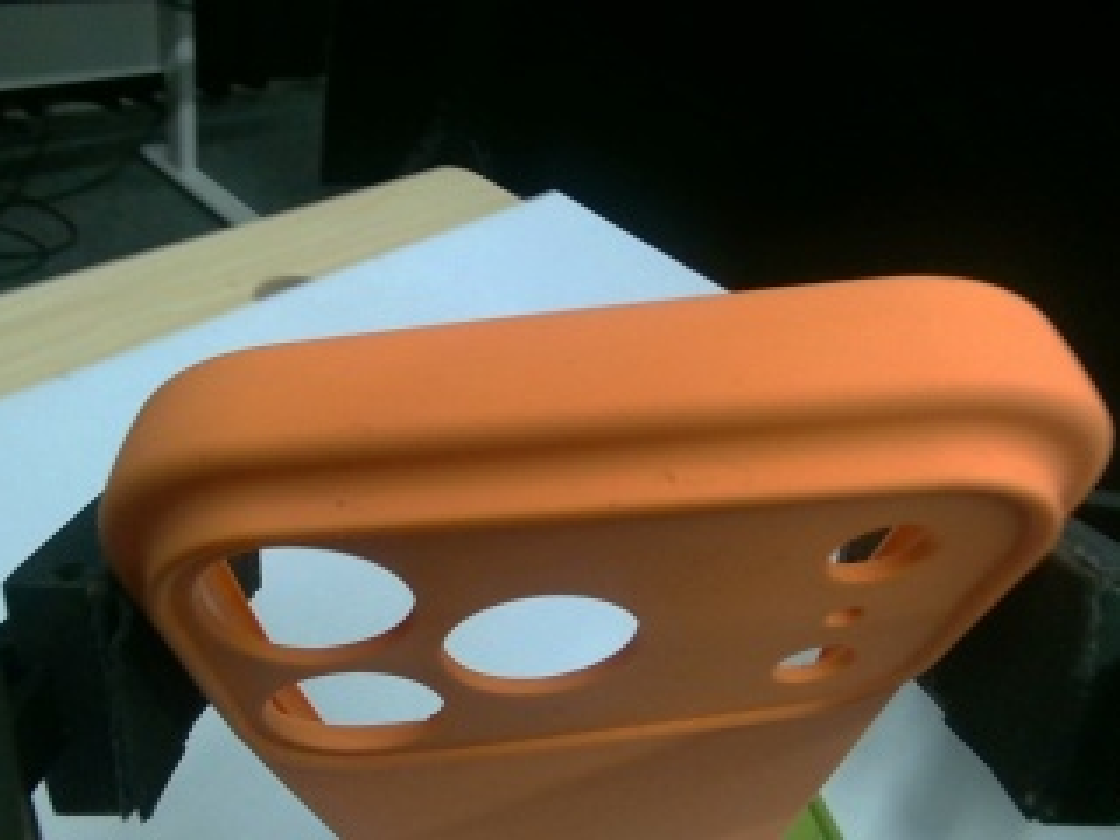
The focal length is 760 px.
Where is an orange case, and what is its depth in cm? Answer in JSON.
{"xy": [617, 526], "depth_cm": 5.6}
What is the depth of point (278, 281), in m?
0.467
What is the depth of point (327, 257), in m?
0.497
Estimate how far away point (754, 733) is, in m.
0.087
